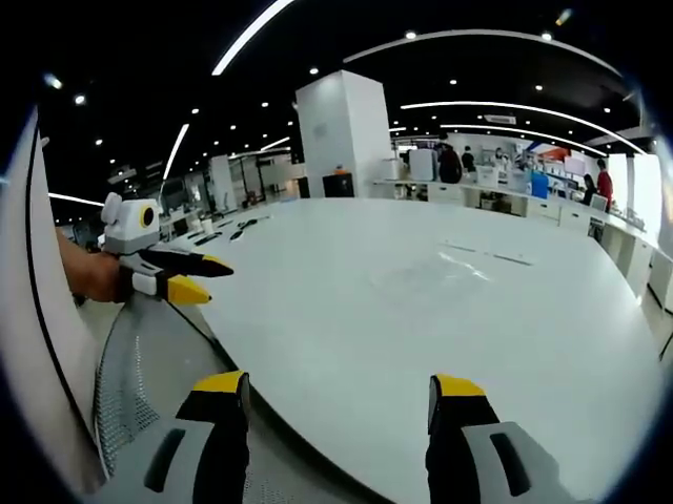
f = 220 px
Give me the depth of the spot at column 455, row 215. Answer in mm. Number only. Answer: 858
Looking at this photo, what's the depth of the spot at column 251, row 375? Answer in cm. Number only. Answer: 26.4
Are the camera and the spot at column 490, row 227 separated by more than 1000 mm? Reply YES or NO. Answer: NO
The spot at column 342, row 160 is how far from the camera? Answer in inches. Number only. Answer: 113.9
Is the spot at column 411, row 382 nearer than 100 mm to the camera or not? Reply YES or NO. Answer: NO
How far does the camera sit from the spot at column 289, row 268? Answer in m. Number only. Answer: 0.564
